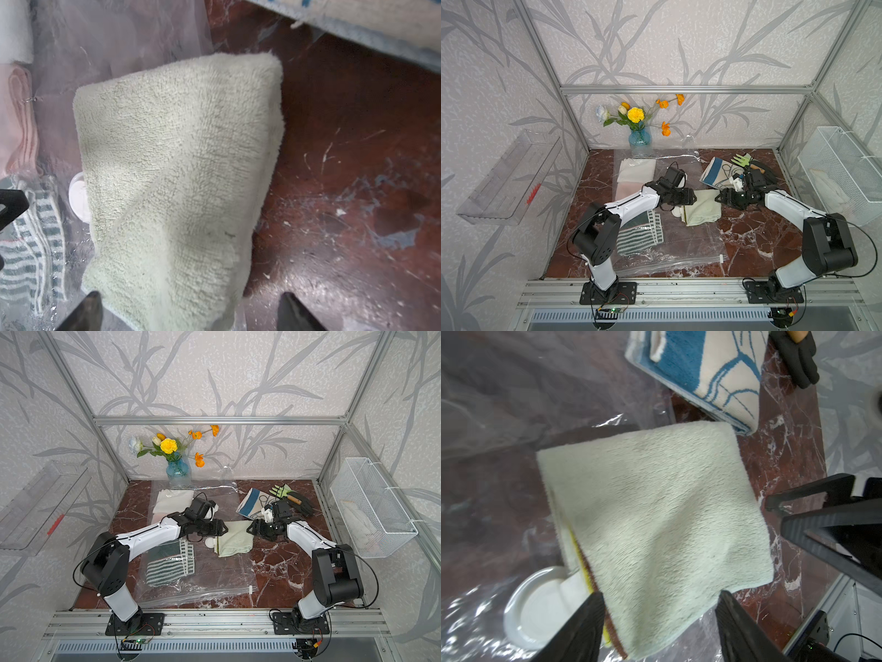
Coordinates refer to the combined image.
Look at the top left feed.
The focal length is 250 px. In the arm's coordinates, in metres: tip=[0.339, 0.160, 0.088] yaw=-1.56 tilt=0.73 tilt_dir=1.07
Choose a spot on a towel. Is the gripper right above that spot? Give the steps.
Towel: at (179, 152)
Where the gripper would land: (231, 266)
Offset right in the picture ≈ -0.041 m
Offset up in the picture ≈ 0.047 m
Picture right, in the arm's axes = (cos(yaw), sin(yaw)) = (cos(-1.56), sin(-1.56)) = (0.011, -1.000)
Picture up, in the arm's axes = (-sin(yaw), cos(yaw)) = (1.000, 0.011)
Move = offset right × picture right + offset up × picture up = -0.041 × (0.011, -1.000) + 0.047 × (1.000, 0.011) = (0.047, 0.042) m
Target = tip + move = (0.339, 0.160) + (0.047, 0.042) = (0.386, 0.202) m
Distance to move = √(0.047² + 0.042²) = 0.063 m
Lined up (within 0.02 m)? 0.063 ≥ 0.02, so no
